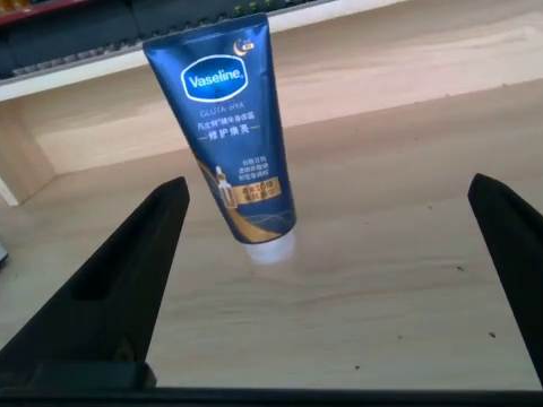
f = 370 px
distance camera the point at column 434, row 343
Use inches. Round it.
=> 9
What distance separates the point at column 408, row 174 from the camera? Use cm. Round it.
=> 41
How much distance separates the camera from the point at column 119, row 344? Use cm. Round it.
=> 8
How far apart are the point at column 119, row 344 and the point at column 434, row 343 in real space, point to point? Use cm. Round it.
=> 21
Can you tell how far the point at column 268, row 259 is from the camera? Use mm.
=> 338
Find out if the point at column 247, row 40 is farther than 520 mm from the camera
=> no
